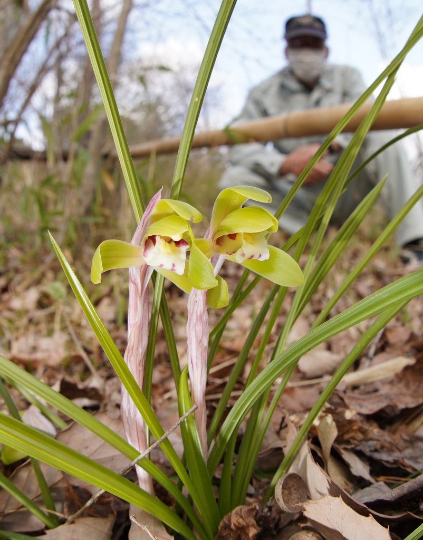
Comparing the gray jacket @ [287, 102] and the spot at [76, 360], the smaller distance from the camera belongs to the spot at [76, 360].
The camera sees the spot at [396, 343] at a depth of 95 centimeters.
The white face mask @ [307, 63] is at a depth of 235 centimeters.
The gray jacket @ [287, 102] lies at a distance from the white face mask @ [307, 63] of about 20 centimeters.
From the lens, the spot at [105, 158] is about 179 centimeters away.
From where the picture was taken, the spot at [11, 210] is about 208 centimeters away.
